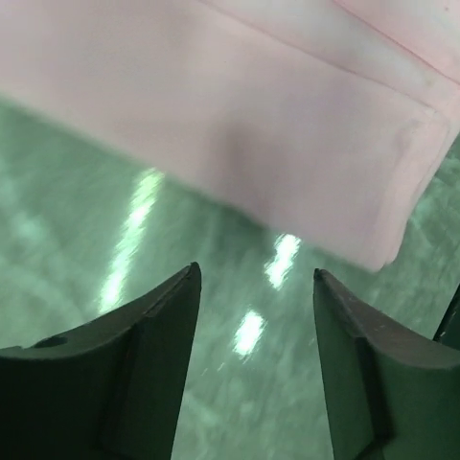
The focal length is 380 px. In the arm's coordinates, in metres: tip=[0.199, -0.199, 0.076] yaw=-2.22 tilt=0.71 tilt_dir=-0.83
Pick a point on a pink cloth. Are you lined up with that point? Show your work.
Pink cloth: pixel (313, 114)
Where the gripper would land if lowered straight down: (242, 237)
Gap right in the image ≈ 0.042 m
Gap up in the image ≈ 0.072 m
Image right, in the arm's axes = (cos(yaw), sin(yaw)) = (cos(-2.22), sin(-2.22)) = (-0.605, -0.797)
Image up, in the arm's axes = (-sin(yaw), cos(yaw)) = (0.797, -0.605)
Move = gap right × image right + gap up × image up = 0.042 × (-0.605, -0.797) + 0.072 × (0.797, -0.605) = (0.032, -0.077) m
Goal = tip + move = (0.199, -0.199) + (0.032, -0.077) = (0.231, -0.276) m
Distance to move = √(0.032² + (-0.077)²) = 0.083 m
Lined up (within 0.02 m)? 0.083 ≥ 0.02, so no
